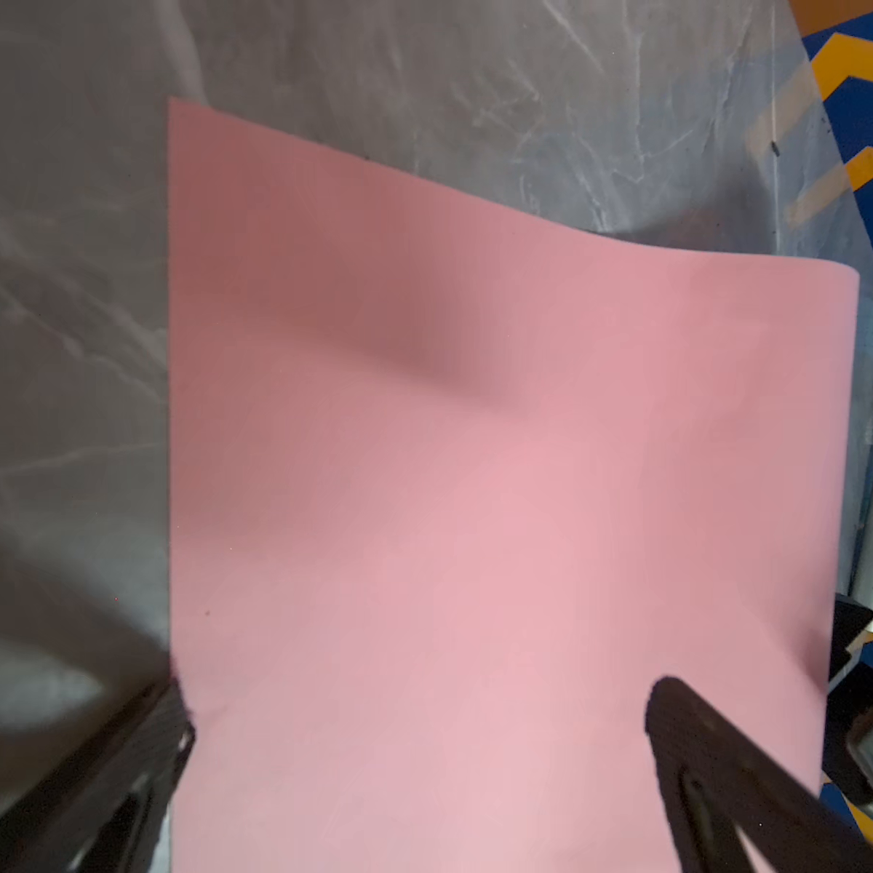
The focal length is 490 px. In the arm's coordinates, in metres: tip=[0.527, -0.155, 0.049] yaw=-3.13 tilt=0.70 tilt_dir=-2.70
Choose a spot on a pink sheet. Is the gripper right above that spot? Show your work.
Pink sheet: pixel (508, 425)
Where the gripper would land: (346, 633)
Error right in the image ≈ 0.051 m
Error up in the image ≈ 0.042 m
Image right, in the arm's axes = (cos(yaw), sin(yaw)) = (cos(-3.13), sin(-3.13)) = (-1.000, -0.012)
Image up, in the arm's axes = (-sin(yaw), cos(yaw)) = (0.012, -1.000)
Move = error right × image right + error up × image up = 0.051 × (-1.000, -0.012) + 0.042 × (0.012, -1.000) = (-0.050, -0.043) m
Target = tip + move = (0.527, -0.155) + (-0.050, -0.043) = (0.477, -0.198) m
Length of the move = √((-0.050)² + (-0.043)²) = 0.066 m
Lined up (within 0.02 m)? 0.066 ≥ 0.02, so no
